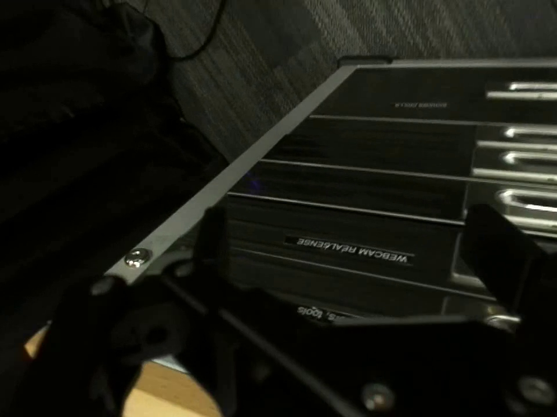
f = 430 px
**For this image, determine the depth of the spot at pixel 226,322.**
around 9.1cm

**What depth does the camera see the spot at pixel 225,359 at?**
around 9.5cm

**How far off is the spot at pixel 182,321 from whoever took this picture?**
around 10.6cm

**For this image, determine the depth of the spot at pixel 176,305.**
around 10.4cm

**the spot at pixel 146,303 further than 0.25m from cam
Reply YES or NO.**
NO

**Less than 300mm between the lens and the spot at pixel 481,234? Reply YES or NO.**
YES

